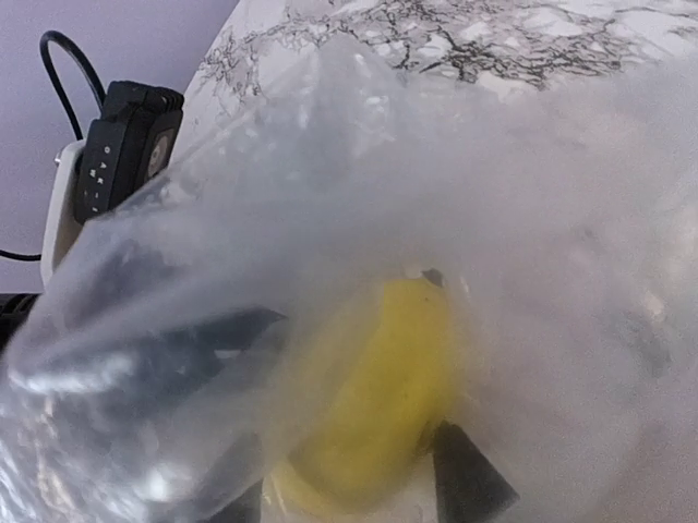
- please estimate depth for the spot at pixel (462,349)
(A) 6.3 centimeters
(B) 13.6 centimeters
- (B)
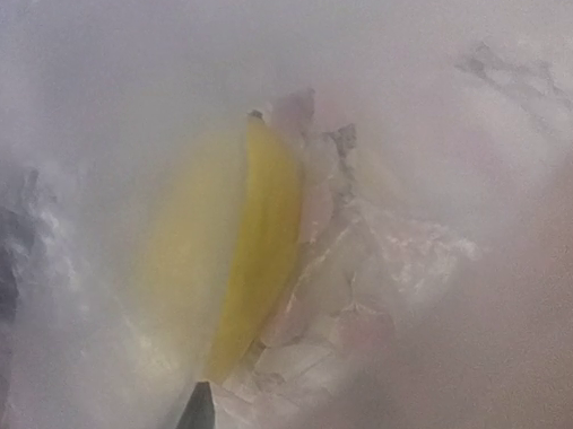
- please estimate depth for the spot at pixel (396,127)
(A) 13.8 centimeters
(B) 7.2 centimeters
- (A)
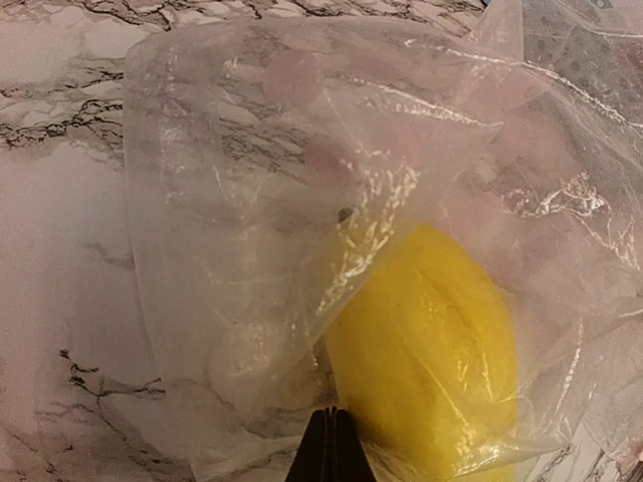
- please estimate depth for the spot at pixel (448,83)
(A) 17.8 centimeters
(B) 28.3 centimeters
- (A)
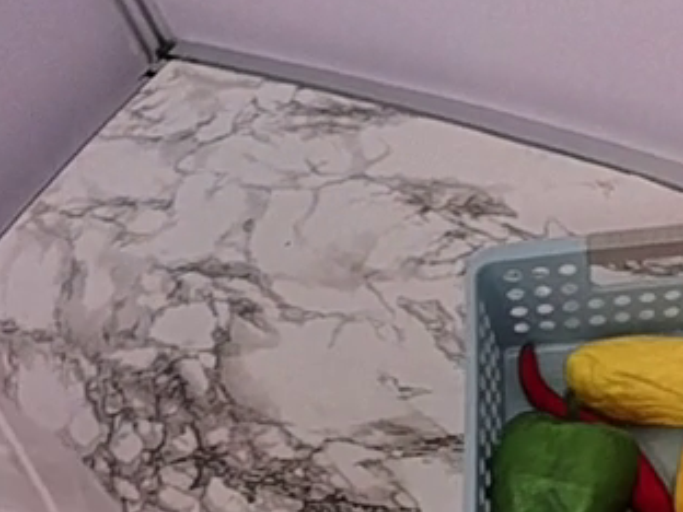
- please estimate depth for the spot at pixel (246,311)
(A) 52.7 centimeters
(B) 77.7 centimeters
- (A)
